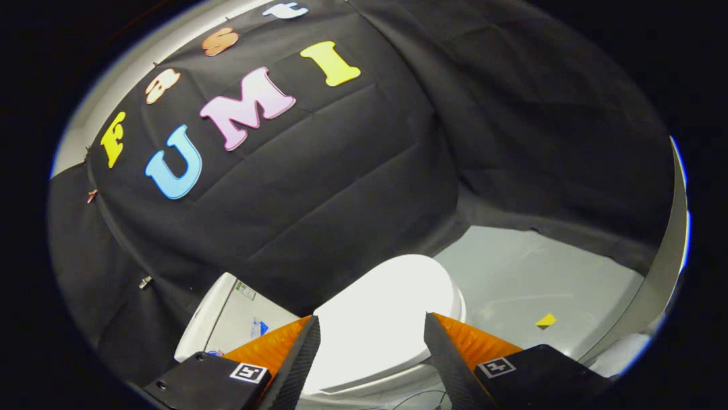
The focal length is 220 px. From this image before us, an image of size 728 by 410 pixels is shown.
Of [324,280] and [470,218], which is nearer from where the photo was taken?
[324,280]

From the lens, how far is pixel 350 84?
0.832m

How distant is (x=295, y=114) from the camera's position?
801 millimetres

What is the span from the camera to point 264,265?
34.16 inches

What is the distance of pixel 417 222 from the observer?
1.052 metres

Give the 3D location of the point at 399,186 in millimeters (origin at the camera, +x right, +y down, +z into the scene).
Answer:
(156, -95, 979)

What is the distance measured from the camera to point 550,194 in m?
0.653

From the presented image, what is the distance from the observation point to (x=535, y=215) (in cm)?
77.5

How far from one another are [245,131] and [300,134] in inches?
9.19

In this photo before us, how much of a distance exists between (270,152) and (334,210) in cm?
38.3

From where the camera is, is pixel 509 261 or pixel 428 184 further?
pixel 428 184

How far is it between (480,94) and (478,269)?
31.73 inches

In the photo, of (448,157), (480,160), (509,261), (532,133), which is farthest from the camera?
(448,157)

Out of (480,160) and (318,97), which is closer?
(318,97)

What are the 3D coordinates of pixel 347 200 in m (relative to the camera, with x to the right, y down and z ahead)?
(-0.070, -0.023, 0.920)

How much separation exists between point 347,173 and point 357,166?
2.09 inches

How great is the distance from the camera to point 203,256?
2.528 feet

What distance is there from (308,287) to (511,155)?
1.125 metres

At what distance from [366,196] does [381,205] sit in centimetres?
8.6

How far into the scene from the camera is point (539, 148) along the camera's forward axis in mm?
605

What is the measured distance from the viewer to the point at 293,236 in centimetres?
88.6

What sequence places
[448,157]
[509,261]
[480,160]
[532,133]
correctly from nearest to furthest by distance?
[532,133] < [509,261] < [480,160] < [448,157]

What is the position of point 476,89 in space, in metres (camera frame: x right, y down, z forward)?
(0.435, -0.543, 0.683)
